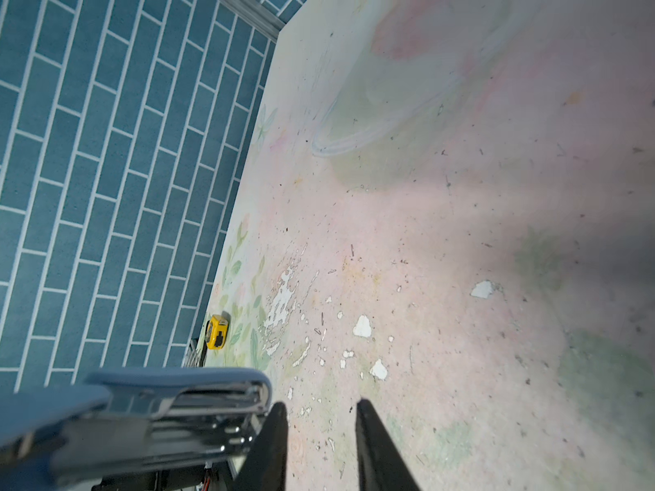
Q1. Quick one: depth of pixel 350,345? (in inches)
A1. roughly 9.5 in

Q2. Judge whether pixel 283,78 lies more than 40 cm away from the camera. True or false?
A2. true

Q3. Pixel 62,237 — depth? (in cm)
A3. roughly 51.2 cm

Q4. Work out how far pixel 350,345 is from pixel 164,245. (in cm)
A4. roughly 54.3 cm

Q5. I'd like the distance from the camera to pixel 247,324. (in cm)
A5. roughly 42.6 cm

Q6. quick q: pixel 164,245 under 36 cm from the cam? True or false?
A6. false

